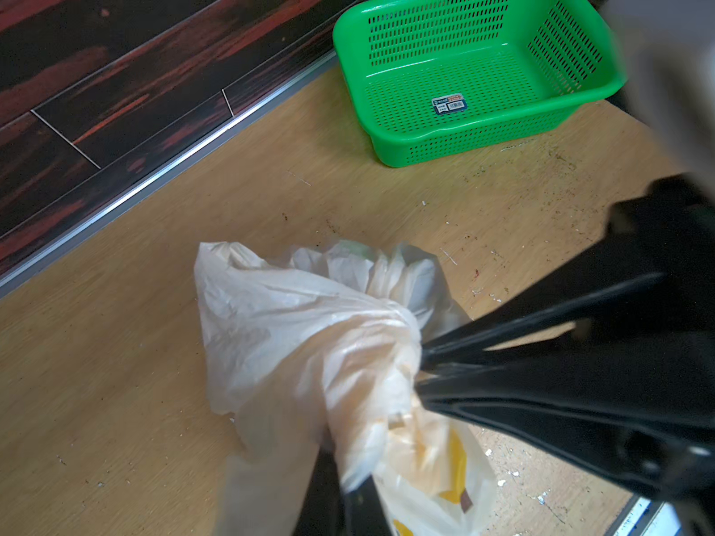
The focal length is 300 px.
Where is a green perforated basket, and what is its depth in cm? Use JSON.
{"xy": [525, 58], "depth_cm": 52.3}
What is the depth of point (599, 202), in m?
0.44
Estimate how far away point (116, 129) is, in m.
0.42
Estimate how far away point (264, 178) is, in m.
0.48
